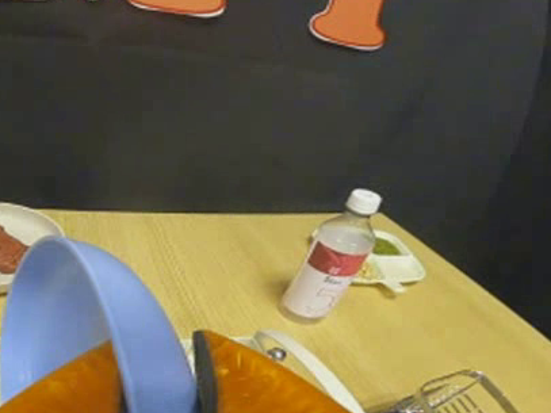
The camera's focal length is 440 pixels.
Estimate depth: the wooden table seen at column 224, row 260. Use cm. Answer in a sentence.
Judging by eye, the wooden table seen at column 224, row 260 is 57.5 cm from the camera.
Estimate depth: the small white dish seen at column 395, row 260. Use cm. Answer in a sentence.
Judging by eye, the small white dish seen at column 395, row 260 is 63.8 cm from the camera.
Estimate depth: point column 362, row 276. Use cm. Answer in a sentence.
Judging by eye, point column 362, row 276 is 57.9 cm from the camera.
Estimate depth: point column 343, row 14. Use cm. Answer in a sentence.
Judging by eye, point column 343, row 14 is 64.2 cm from the camera.
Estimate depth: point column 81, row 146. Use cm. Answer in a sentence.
Judging by eye, point column 81, row 146 is 59.6 cm from the camera.
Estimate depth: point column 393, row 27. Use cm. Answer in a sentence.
Judging by eye, point column 393, row 27 is 68.8 cm from the camera.
